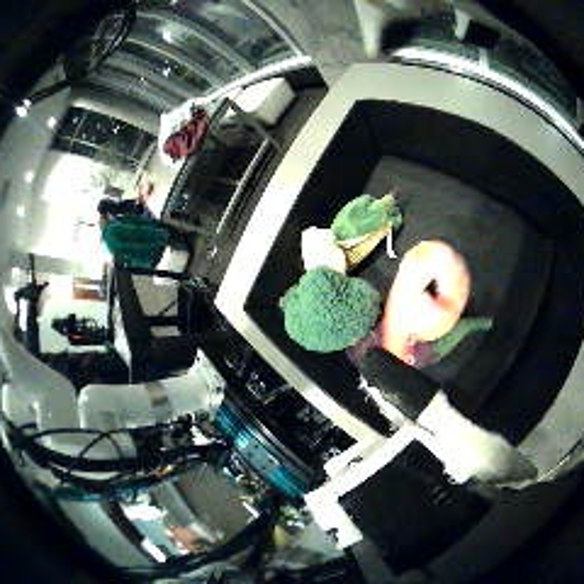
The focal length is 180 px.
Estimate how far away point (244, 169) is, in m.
1.570
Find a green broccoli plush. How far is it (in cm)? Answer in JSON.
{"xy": [329, 310], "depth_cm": 17.7}
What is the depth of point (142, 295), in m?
2.148
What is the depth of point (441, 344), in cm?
19.2
